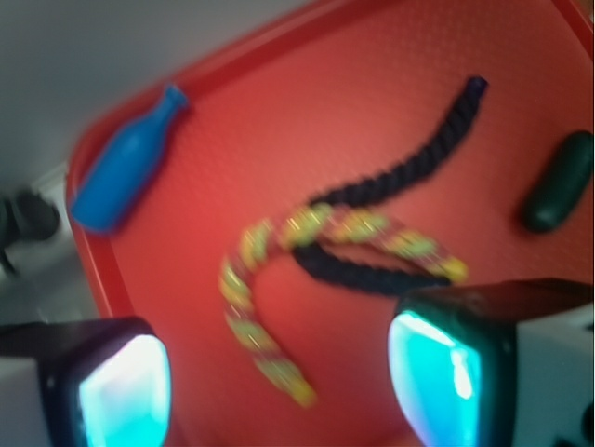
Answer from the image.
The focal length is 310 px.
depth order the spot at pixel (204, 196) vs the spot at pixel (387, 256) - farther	spot at pixel (204, 196)
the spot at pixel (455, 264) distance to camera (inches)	7
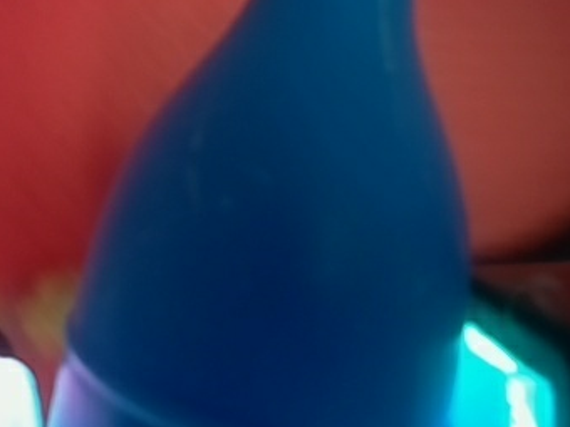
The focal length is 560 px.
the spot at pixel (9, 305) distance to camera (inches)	6
